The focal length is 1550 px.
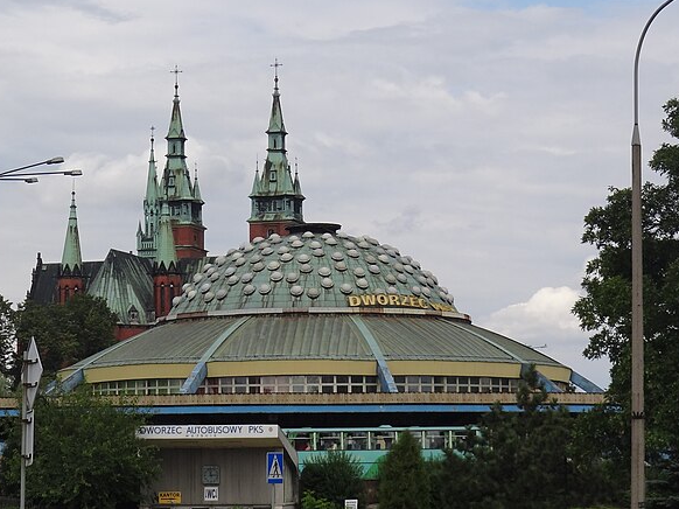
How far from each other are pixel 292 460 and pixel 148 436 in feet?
21.3

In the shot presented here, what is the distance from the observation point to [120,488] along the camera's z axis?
186 ft

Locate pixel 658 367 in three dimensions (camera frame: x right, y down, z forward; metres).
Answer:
(8.46, 2.99, 41.35)

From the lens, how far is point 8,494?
2628 inches

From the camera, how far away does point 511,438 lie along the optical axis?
168 feet

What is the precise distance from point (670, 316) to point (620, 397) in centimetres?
357

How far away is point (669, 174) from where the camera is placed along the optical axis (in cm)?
4236

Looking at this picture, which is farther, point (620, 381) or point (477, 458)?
point (477, 458)

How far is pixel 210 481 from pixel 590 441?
1748 cm

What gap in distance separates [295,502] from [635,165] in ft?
120

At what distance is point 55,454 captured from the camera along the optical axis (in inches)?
2204

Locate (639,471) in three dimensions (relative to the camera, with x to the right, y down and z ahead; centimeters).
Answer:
(552, 398, 2866)

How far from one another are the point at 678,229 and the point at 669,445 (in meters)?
5.99

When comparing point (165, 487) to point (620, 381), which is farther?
point (165, 487)

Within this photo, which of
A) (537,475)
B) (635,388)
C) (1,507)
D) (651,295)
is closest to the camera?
(635,388)

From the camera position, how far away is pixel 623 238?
4558 centimetres

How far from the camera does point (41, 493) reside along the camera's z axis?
5501cm

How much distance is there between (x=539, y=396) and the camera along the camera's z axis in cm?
5524

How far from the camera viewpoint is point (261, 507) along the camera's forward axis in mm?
57193

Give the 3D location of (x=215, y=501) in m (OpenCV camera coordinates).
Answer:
(-4.60, 9.13, 57.34)

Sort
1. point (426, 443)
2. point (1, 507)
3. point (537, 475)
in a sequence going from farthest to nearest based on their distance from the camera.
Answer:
1. point (426, 443)
2. point (1, 507)
3. point (537, 475)

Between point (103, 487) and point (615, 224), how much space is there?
70.4 feet
